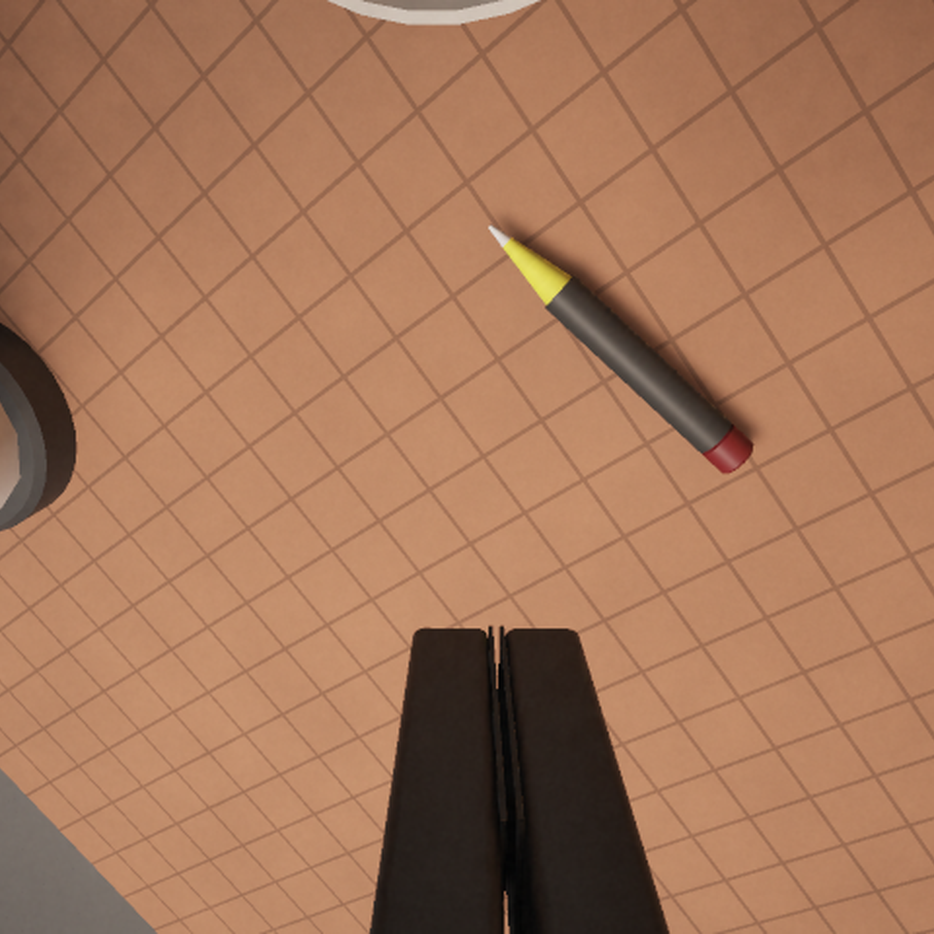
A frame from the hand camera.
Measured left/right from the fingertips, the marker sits 4.6 cm to the right.
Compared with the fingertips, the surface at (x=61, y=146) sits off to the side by 14.1 cm to the left.
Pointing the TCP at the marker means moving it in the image up.
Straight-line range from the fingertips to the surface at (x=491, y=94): 19.5 cm.
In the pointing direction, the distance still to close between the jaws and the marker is 15.4 cm.
